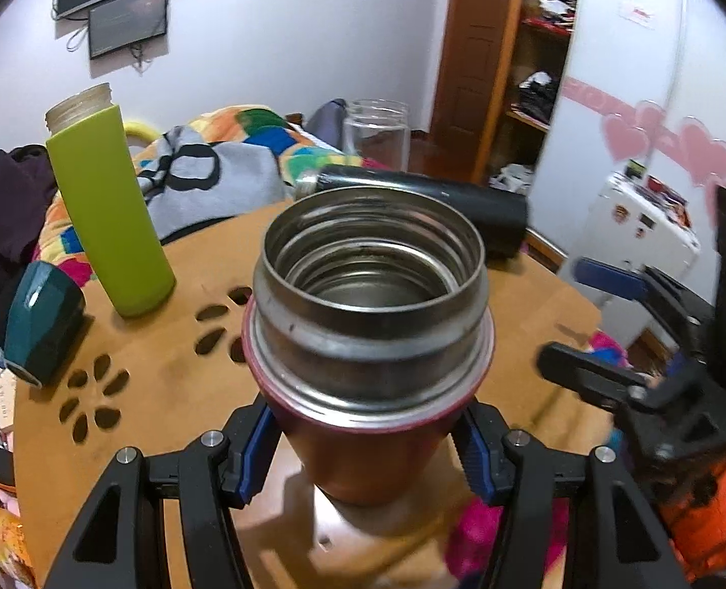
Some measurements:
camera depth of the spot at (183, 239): 292 mm
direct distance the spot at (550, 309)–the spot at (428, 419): 228 mm
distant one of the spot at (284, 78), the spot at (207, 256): The spot at (284, 78)
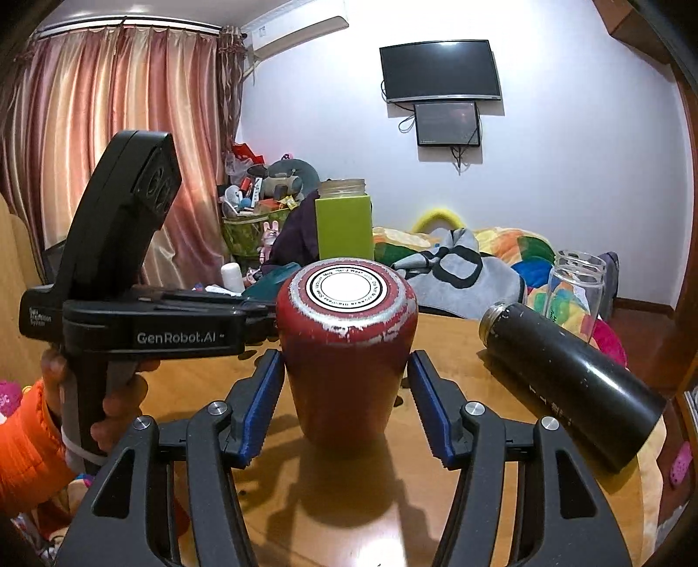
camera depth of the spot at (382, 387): 105 mm
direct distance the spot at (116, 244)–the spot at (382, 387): 129 mm
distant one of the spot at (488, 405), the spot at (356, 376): The spot at (488, 405)
